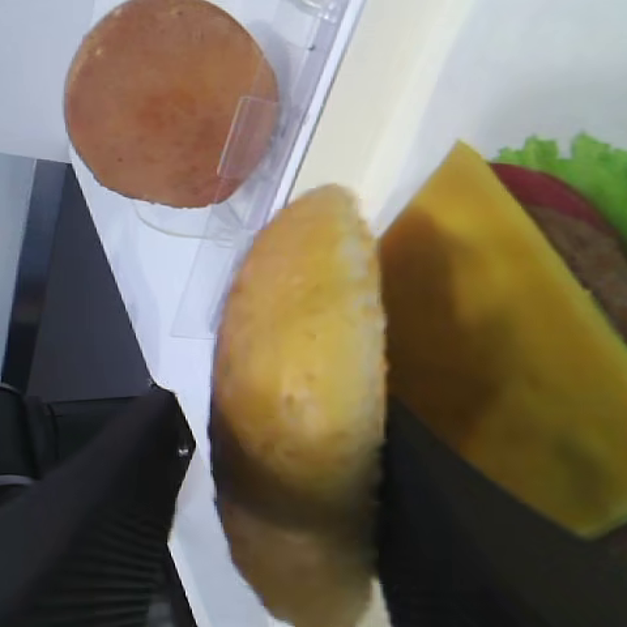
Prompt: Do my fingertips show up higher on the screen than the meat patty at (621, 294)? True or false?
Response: False.

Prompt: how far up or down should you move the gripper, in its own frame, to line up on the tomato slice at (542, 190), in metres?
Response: It's 0.037 m up.

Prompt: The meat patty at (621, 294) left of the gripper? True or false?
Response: false

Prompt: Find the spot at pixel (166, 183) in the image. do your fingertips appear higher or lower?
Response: In the image, the fingertips appear lower than the spot at pixel (166, 183).

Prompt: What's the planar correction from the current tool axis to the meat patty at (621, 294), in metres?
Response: Go 0.066 m right and 0.023 m up.

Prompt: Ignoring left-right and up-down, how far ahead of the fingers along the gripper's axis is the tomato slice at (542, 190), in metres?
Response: I'd say 0.037 m.

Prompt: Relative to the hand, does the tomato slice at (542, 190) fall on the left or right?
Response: Right, as far as I can tell.

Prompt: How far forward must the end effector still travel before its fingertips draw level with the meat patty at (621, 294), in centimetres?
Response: That'd be 0.9 cm.

